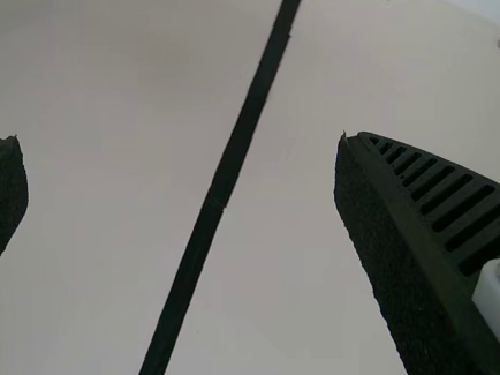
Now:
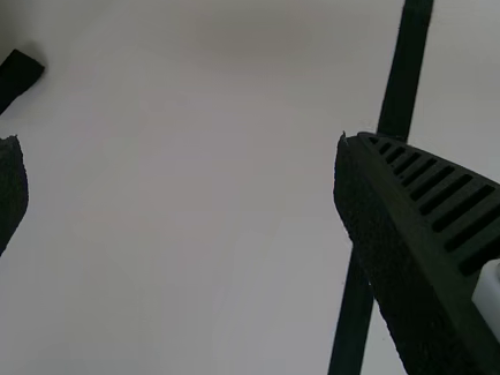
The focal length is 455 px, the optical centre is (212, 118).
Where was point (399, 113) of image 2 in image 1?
[231, 166]
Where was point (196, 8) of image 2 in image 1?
[90, 48]
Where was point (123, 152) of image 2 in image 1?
hidden
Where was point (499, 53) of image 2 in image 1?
[304, 136]
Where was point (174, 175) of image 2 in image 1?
[43, 185]
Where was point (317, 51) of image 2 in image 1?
[180, 106]
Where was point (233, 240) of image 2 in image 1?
[84, 246]
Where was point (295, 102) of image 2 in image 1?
[156, 142]
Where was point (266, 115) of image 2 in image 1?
[131, 149]
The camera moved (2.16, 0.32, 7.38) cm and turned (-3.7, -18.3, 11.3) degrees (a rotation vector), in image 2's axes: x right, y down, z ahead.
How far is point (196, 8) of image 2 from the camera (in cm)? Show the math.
Same point in image 1: (90, 48)
Lens distortion: small
Corrected for the turn = (90, 48) rotated by (3.7, 18.3, -11.3) degrees = (223, 31)
Shift in x = 223 - 196 = 27 px
Pixels from centre = 223 - 212 = 11 px
Depth = (focal length * move right - pixels from centre * move ahead) / shift = (455 * 2.16 - 11 * 7.38) / 27 = (982.8 - 81.18) / 27 = 901.62 / 27 = 33.4 cm
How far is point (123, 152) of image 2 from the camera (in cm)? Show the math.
Same point in image 1: hidden, so can't triangulate
Estimated depth ~ 32.4 cm
